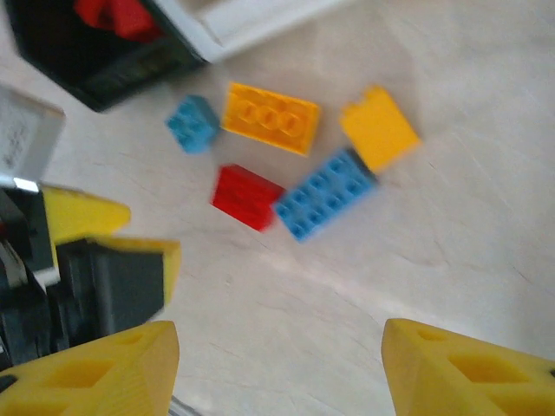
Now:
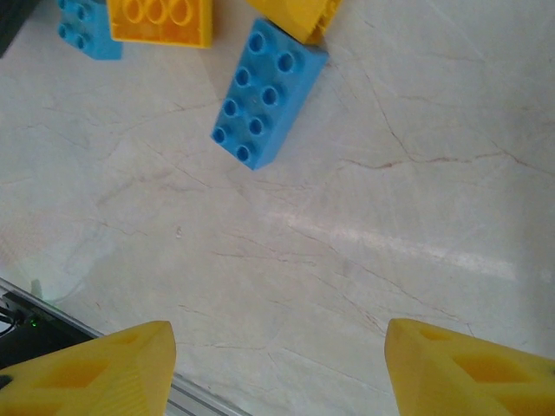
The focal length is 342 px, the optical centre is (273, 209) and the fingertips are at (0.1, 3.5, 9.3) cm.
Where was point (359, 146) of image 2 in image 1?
[408, 245]
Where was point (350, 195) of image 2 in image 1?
[393, 279]
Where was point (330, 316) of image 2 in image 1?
[357, 372]
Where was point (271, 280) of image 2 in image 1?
[310, 335]
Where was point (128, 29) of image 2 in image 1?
[239, 124]
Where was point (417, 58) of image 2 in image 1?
[464, 196]
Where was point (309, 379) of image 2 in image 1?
out of view
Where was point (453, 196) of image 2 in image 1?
[474, 292]
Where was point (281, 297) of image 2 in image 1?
[316, 351]
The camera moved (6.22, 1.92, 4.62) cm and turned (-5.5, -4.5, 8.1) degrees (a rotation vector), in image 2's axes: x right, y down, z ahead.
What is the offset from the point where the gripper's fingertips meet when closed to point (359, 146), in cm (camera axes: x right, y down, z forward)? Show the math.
Same point in image 1: (408, 245)
Lens distortion: small
With the camera's turn undone = (408, 245) rotated by (5.5, 4.5, -8.1) degrees = (441, 191)
Disparity in x = 441 − 359 = 82 px
Pixels from centre = 441 − 273 = 168 px
Depth = (focal length × move right − pixels from centre × move ahead) ÷ disparity = (342 × 6.22 − 168 × 4.62) ÷ 82 = (2127.24 − 776.16) ÷ 82 = 1351.08 ÷ 82 = 16.5 cm
Right of the camera = (x − centre x) × depth ÷ focal length = (359 − 273) × 16.5 ÷ 342 = 4.1 cm
Down from the camera = (y − centre y) × depth ÷ focal length = (146 − 209) × 16.5 ÷ 342 = -3.0 cm
From the fingertips = (right, down, depth) − fingertips = (4.1, -3.0, 16.5) − (0.1, 3.5, 9.3) = (4.0, -6.5, 7.2) cm
Would the fingertips close on that exact spot? no
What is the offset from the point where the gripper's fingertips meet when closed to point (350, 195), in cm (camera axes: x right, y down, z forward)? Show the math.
Same point in image 1: (393, 279)
Lens distortion: small
With the camera's turn undone = (393, 279) rotated by (5.5, 4.5, -8.1) degrees = (429, 227)
Disparity in x = 429 − 350 = 79 px
Pixels from centre = 429 − 273 = 156 px
Depth = (focal length × move right − pixels from centre × move ahead) ÷ disparity = (342 × 6.22 − 156 × 4.62) ÷ 79 = (2127.24 − 720.72) ÷ 79 = 1406.52 ÷ 79 = 17.8 cm
Right of the camera = (x − centre x) × depth ÷ focal length = (350 − 273) × 17.8 ÷ 342 = 4.0 cm
Down from the camera = (y − centre y) × depth ÷ focal length = (195 − 209) × 17.8 ÷ 342 = -0.7 cm
From the fingertips = (right, down, depth) − fingertips = (4.0, -0.7, 17.8) − (0.1, 3.5, 9.3) = (3.9, -4.2, 8.5) cm
Would the fingertips close on that exact spot? no
